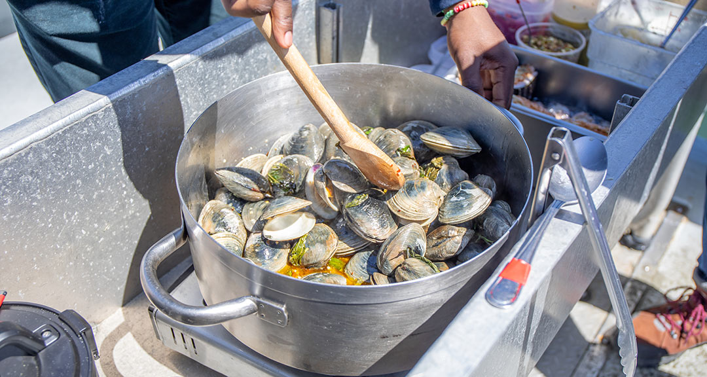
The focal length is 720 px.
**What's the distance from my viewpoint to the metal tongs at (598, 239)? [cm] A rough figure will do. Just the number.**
66

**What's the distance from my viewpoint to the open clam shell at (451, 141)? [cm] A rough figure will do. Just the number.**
88

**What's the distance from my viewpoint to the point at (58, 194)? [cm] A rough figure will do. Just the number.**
82

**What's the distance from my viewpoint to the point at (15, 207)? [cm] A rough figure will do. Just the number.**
78

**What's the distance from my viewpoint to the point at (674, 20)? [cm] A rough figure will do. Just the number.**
129

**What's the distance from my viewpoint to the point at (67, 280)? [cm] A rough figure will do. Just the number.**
88

